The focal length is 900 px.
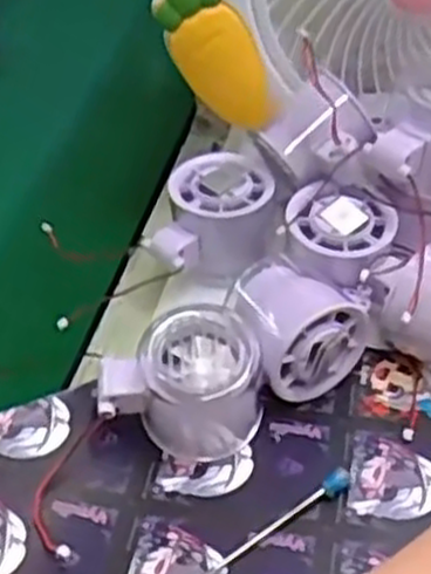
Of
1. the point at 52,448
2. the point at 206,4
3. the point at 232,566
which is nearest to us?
the point at 232,566

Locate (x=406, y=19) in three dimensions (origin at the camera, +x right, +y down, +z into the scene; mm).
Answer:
(110, -152, 531)

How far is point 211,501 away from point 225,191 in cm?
17.6

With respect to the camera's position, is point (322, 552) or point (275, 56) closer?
point (322, 552)

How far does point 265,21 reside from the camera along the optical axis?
52.3cm

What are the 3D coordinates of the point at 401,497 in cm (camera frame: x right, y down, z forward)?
(8.7, 9.9, 41.4)

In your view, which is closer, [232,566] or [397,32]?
[232,566]

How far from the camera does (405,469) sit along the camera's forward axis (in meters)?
0.426

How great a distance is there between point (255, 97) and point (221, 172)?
49 mm

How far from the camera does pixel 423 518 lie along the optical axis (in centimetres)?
40.5

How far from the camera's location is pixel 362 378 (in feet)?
1.553

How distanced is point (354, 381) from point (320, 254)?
68 millimetres

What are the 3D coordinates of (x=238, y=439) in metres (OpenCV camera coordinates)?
(0.011, 0.075, 0.440)

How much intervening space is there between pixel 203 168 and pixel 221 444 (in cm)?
16.7

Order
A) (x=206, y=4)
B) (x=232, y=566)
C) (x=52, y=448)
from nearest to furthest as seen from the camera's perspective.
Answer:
(x=232, y=566)
(x=52, y=448)
(x=206, y=4)

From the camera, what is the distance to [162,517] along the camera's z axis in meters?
0.411

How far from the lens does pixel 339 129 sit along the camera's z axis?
0.501m

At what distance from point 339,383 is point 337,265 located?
0.062m

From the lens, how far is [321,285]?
18.00 inches

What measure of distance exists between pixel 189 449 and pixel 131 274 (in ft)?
0.488

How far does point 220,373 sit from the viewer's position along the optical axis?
41.4cm

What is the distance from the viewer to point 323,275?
1.520 feet
